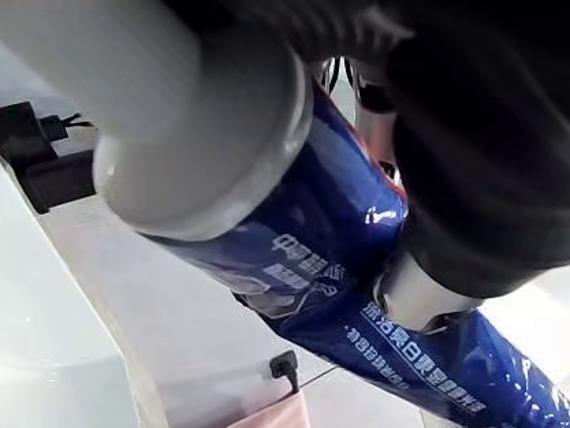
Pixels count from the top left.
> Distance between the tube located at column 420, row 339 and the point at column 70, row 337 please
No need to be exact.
Around 0.50 m.
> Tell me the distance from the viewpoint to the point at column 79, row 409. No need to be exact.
0.45 m from the camera.
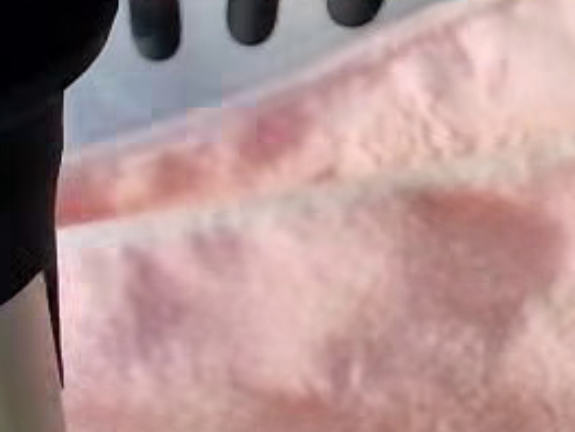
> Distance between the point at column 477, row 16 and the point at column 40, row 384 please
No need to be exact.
Around 0.23 m.
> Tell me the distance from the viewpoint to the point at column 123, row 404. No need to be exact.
0.23 m from the camera.
